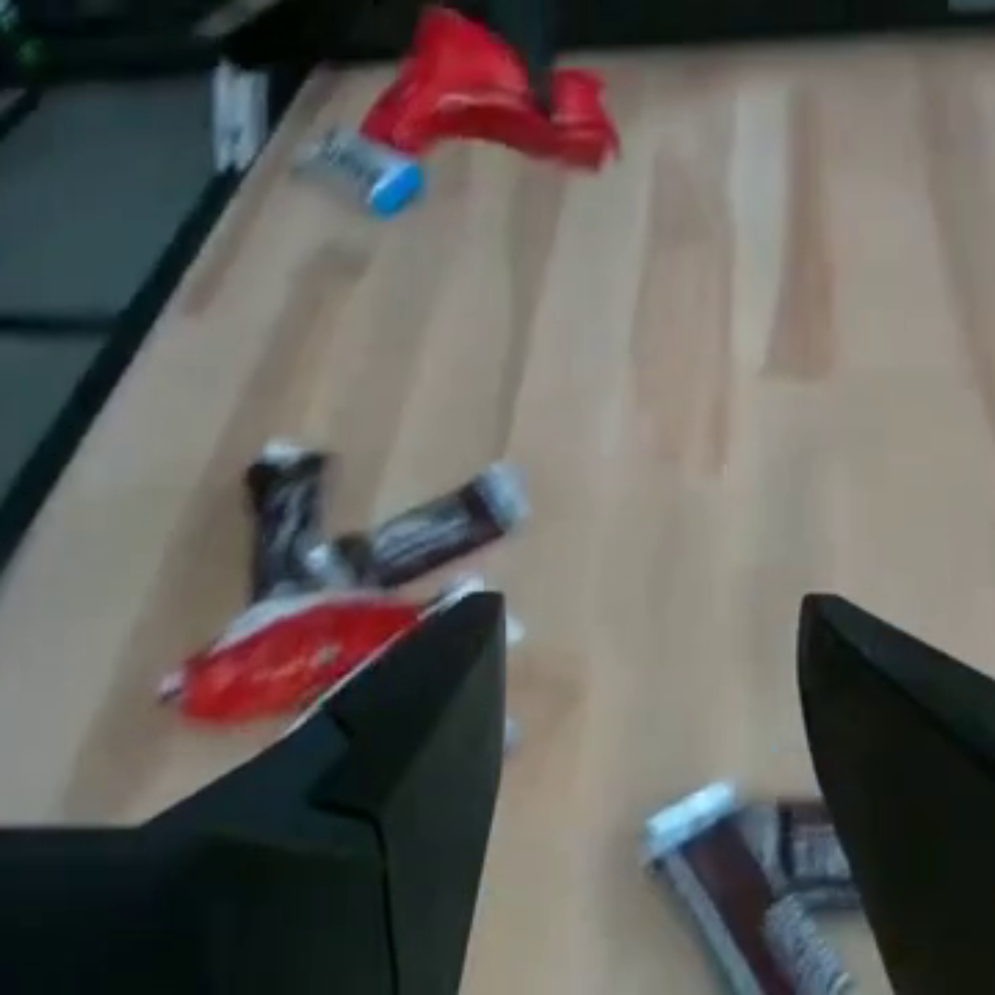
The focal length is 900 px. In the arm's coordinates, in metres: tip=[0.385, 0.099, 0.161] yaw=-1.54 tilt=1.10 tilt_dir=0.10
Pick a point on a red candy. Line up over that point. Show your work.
Red candy: at (457, 95)
Where the gripper would land: (718, 988)
Offset right in the picture ≈ -0.050 m
Offset up in the picture ≈ 0.198 m
Picture right, in the arm's axes = (cos(yaw), sin(yaw)) = (cos(-1.54), sin(-1.54)) = (0.031, -1.000)
Picture up, in the arm's axes = (-sin(yaw), cos(yaw)) = (1.000, 0.031)
Move = offset right · picture right + offset up · picture up = -0.050 · (0.031, -1.000) + 0.198 · (1.000, 0.031) = (0.196, 0.056) m
New position = tip + move = (0.385, 0.099) + (0.196, 0.056) = (0.581, 0.155) m
Length of the move = √(0.196² + 0.056²) = 0.204 m
Already lined up (within 0.02 m)? 0.204 ≥ 0.02, so no
